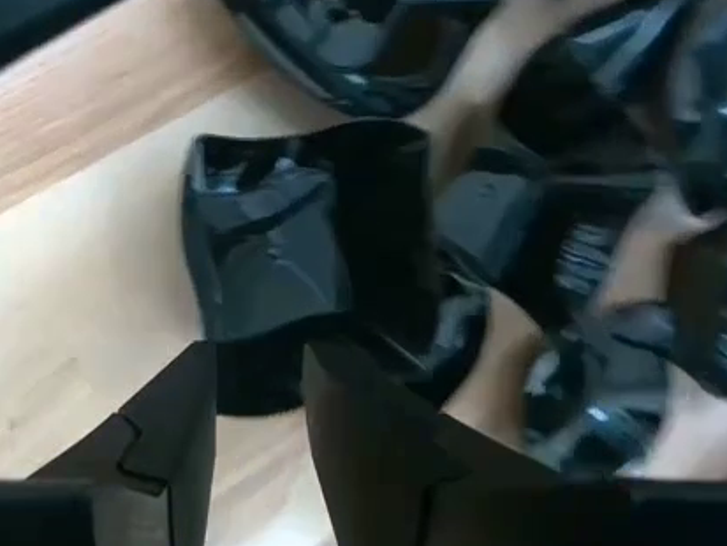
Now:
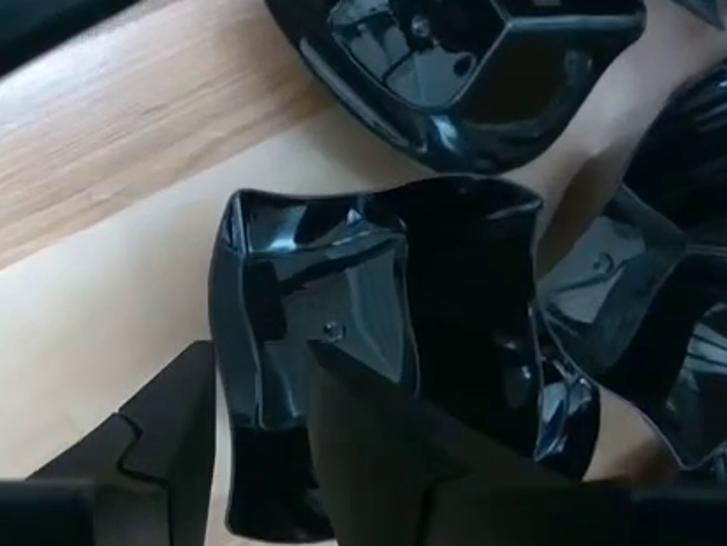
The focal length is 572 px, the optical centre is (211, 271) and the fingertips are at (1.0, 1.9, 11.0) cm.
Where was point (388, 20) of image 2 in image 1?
out of view
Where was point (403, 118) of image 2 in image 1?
[324, 76]
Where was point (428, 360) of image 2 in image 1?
[356, 281]
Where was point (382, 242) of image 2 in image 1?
[314, 183]
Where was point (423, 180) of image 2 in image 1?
[343, 124]
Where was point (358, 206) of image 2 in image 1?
[293, 148]
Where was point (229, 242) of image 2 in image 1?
[193, 182]
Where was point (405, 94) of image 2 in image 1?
[325, 56]
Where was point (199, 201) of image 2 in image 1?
[166, 147]
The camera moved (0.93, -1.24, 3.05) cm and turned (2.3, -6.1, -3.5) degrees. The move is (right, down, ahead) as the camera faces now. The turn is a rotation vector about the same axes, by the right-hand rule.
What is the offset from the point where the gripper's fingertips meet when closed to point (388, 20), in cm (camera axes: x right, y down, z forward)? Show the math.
Match in image 1: out of view, so can't triangulate
Depth by eye ~ 14.7 cm
Right of the camera = (x - centre x) * depth / focal length = (388 - 211) * 14.7 / 572 = 4.5 cm
Down from the camera = (y - centre y) * depth / focal length = (20 - 271) * 14.7 / 572 = -6.5 cm
Offset = (right, down, depth) - fingertips = (4.5, -6.5, 14.7) - (1.0, 1.9, 11.0) = (3.5, -8.4, 3.7) cm
If I closed now, would that point be between the fingertips? no
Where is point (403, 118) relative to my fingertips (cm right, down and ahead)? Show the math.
Match in image 1: (324, 76)
Lens distortion: small
Corrected for the turn = (324, 76) rotated by (-2.3, 6.1, 3.5) degrees = (398, 105)
Shift in y = 105 - 118 = -13 px
Pixels from centre = 105 - 271 = -166 px
Depth = (focal length * move down - pixels from centre * move ahead) / shift = (572 * (-1.24) - (-166) * 3.05) / (-13) = (-709.28 - (-506.3)) / (-13) = -202.98 / (-13) = 15.6 cm
Right of the camera = (x - centre x) * depth / focal length = (403 - 211) * 15.6 / 572 = 5.2 cm
Down from the camera = (y - centre y) * depth / focal length = (118 - 271) * 15.6 / 572 = -4.2 cm
Offset = (right, down, depth) - fingertips = (5.2, -4.2, 15.6) - (1.0, 1.9, 11.0) = (4.2, -6.1, 4.6) cm
If I closed now, would that point be between the fingertips? no
